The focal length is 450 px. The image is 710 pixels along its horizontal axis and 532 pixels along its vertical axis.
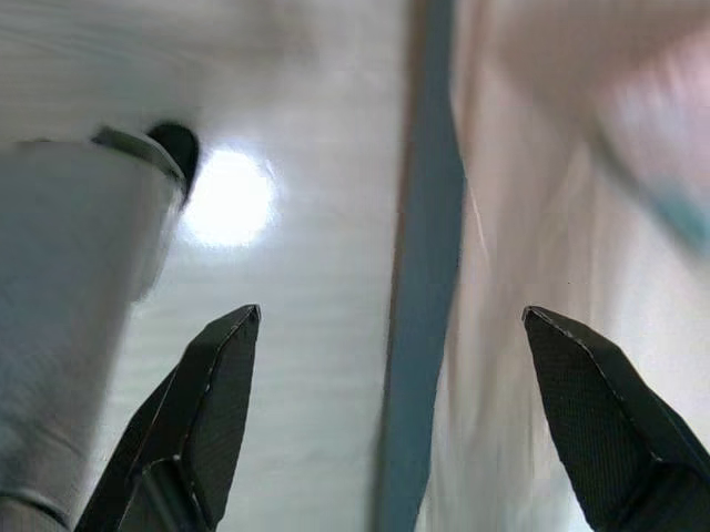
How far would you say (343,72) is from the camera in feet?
1.74

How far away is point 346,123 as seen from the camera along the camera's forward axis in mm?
552

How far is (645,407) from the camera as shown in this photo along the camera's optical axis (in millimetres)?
75

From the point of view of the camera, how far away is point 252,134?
0.53 metres

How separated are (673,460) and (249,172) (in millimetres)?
527

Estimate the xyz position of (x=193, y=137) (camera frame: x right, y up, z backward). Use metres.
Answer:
(-0.185, 0.143, -0.518)

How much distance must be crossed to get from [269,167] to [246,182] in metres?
0.03

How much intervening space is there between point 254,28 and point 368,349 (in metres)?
0.46

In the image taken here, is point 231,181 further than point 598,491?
Yes

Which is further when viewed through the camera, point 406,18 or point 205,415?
point 406,18

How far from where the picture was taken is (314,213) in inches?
22.91

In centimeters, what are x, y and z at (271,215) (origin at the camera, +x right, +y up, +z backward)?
(-10.5, 5.9, -57.1)

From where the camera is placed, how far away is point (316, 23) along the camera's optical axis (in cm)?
50.5

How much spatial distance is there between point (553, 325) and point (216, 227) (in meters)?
0.51

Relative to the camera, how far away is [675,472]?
66mm

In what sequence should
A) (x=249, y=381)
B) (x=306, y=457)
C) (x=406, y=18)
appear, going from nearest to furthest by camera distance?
(x=249, y=381) < (x=406, y=18) < (x=306, y=457)

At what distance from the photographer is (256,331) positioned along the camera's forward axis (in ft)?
0.36

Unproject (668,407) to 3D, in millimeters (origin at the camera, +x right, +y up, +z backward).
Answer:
(55, -26, -79)

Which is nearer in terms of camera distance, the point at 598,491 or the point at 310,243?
the point at 598,491

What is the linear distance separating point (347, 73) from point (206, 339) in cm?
50.3

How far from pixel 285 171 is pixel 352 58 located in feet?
0.51

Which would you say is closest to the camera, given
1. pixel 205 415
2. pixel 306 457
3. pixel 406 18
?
pixel 205 415

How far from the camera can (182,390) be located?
0.08m
